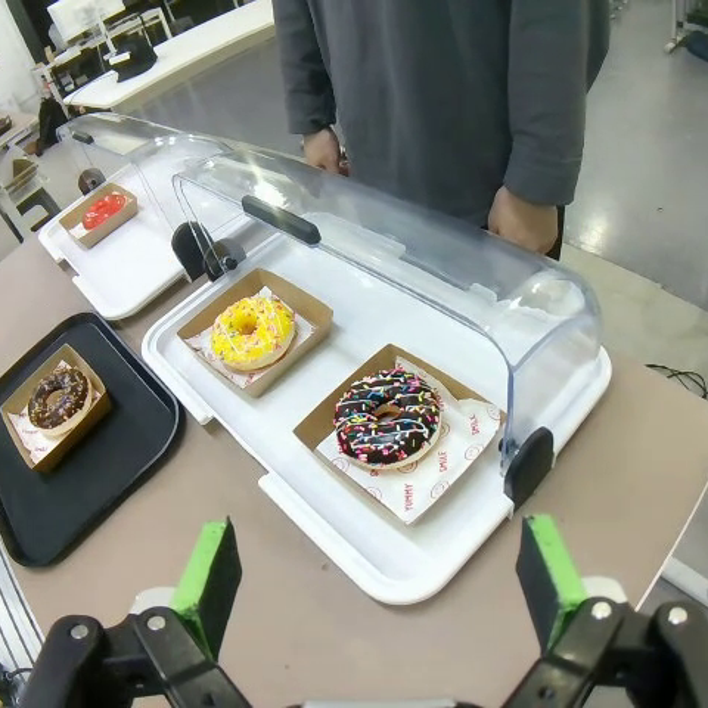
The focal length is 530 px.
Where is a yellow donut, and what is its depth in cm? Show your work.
Pixel: (254, 332)
Edge pixels: (223, 362), (282, 304)
Size in pixels = √((282 − 223)² + (362 − 304)²) = 83 px
Real size ≈ 9.1 cm
Depth = focal length × real size / size in pixels = 530 × 9.1 / 83 = 58.1 cm
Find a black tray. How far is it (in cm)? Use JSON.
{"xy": [43, 509], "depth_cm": 51.3}
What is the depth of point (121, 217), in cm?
85.0
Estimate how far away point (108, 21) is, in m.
3.04
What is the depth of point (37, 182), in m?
2.29
